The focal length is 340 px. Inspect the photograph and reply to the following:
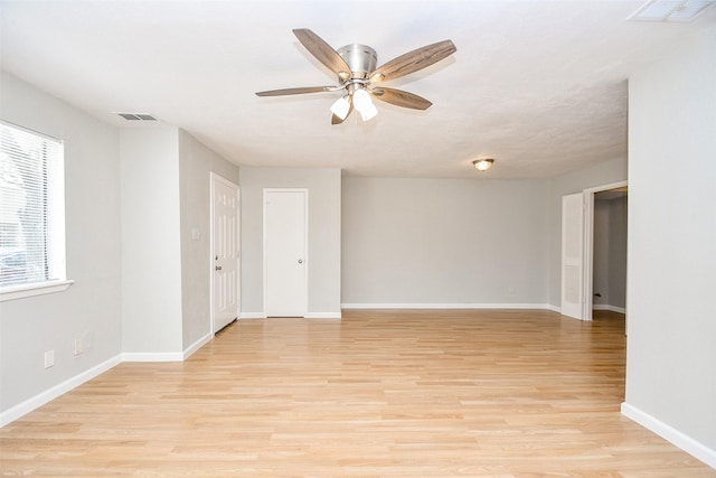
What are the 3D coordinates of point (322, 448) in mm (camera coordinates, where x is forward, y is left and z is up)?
(2061, 215, -1276)

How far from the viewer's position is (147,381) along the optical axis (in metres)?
3.04

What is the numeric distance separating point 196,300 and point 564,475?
12.1 ft

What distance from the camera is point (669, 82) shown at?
2.11 meters

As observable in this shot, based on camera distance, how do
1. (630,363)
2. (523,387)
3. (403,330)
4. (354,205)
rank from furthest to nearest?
(354,205), (403,330), (523,387), (630,363)

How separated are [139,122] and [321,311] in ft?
11.6

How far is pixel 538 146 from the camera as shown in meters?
4.14

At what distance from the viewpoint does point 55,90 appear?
8.57 feet

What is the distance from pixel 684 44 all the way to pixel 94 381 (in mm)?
5056

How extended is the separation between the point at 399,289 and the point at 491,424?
398 cm

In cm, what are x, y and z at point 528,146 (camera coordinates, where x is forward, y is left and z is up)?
(414, -209, 114)

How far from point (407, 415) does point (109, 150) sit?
368 centimetres

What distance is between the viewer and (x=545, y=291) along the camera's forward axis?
640 centimetres

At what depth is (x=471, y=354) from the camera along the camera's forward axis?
3.79 metres

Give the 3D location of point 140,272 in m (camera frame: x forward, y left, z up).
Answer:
(3.51, 2.26, -0.35)

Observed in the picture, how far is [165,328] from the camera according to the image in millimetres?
3539

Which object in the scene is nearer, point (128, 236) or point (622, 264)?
point (128, 236)

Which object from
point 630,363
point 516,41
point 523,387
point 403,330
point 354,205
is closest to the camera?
point 516,41

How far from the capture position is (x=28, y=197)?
254cm

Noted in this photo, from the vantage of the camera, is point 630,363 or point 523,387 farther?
point 523,387

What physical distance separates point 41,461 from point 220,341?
7.39ft

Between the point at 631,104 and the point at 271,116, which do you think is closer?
the point at 631,104

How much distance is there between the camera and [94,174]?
3158 millimetres
